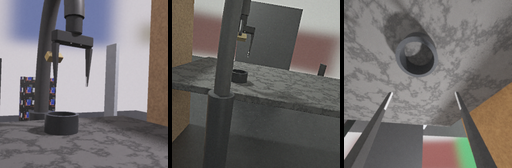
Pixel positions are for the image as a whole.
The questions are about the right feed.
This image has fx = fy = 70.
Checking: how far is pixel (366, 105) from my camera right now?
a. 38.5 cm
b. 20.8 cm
a.

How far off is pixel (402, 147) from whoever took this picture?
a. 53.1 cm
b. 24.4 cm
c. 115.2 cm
c.

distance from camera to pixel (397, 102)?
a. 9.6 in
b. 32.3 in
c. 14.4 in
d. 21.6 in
c.

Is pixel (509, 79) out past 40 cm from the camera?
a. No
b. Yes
a.

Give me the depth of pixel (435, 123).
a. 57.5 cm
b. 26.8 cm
a.

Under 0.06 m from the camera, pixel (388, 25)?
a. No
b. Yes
a.

